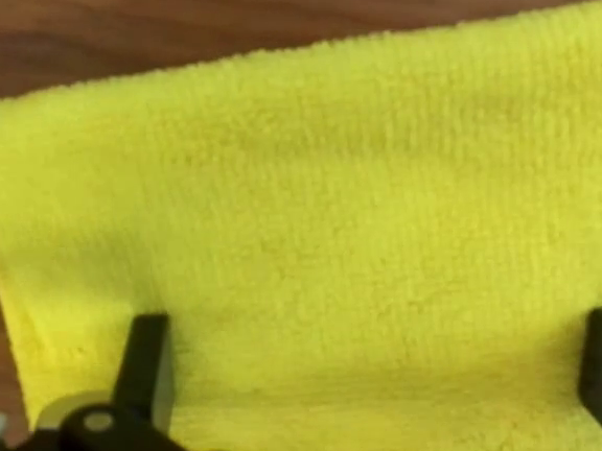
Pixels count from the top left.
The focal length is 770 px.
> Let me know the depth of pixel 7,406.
Its depth is about 0.163 metres.
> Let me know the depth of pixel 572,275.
Its depth is about 0.155 metres.
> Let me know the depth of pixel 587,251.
Its depth is about 0.154 metres.
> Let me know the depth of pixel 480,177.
Its depth is about 0.149 metres.
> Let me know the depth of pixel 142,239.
Its depth is about 0.148 metres.
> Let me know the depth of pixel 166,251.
Its depth is about 0.149 metres.
